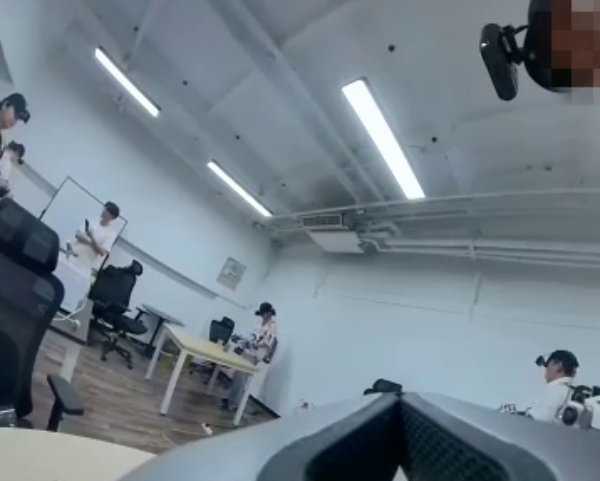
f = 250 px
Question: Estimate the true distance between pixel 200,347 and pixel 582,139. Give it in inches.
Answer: Somewhere around 185.6 inches.

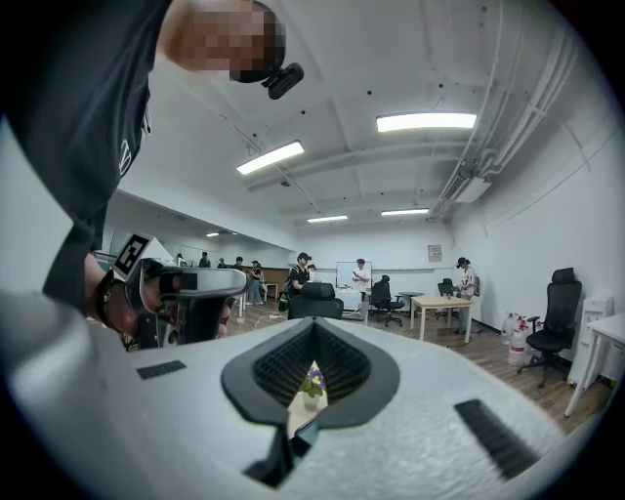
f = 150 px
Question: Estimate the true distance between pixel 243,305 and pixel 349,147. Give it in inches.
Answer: Somewhere around 194.1 inches.

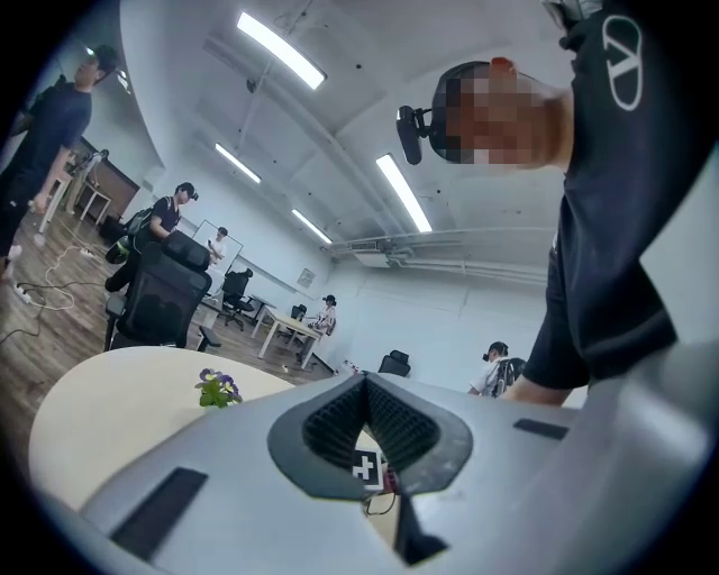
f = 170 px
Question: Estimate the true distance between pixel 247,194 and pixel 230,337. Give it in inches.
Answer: Somewhere around 147.5 inches.

